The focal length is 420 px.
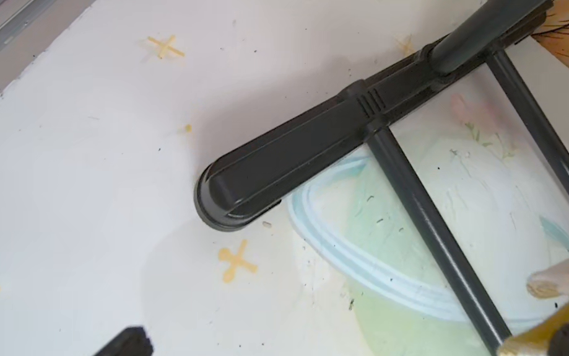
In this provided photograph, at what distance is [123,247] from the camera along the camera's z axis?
0.252 metres

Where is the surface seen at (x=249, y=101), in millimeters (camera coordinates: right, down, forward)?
(-22, -50, 290)

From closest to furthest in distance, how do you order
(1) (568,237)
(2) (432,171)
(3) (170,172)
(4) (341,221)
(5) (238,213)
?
(5) (238,213)
(3) (170,172)
(4) (341,221)
(2) (432,171)
(1) (568,237)

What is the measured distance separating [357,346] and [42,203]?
19.3 cm

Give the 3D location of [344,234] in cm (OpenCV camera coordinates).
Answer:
(4.3, 3.5, 28.8)

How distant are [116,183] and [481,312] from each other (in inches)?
9.44

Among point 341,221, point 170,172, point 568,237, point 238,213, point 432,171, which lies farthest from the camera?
point 568,237

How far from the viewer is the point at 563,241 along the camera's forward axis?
1.130 ft

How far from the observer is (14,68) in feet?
0.852

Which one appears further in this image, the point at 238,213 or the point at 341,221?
the point at 341,221

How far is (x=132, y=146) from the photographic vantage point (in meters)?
0.264

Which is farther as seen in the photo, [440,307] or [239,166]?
[440,307]

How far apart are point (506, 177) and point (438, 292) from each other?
0.123 metres

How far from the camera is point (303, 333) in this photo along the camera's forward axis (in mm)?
267

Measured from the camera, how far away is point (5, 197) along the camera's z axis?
0.242 meters

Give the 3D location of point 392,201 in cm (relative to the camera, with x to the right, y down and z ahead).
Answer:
(8.1, 1.6, 30.4)

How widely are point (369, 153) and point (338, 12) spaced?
0.377ft

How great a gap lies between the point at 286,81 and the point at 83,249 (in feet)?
0.503

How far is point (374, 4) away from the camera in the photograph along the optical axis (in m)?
0.344

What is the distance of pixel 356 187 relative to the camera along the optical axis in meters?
0.299

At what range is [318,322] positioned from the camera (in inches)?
10.65

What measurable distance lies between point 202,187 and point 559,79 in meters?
0.389

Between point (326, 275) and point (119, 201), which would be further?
point (326, 275)
